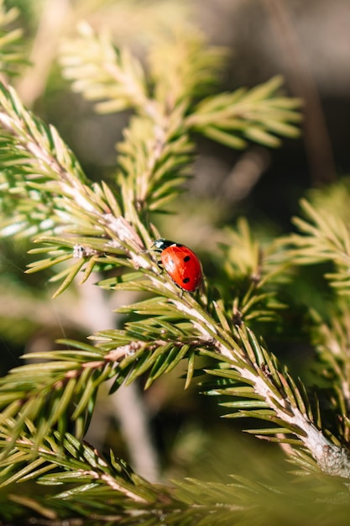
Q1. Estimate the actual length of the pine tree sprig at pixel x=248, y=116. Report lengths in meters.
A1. About 0.018 meters

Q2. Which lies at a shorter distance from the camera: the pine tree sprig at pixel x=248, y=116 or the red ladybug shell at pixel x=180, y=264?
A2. The red ladybug shell

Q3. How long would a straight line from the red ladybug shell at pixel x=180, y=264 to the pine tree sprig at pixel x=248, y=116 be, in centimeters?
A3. About 3.7 centimeters

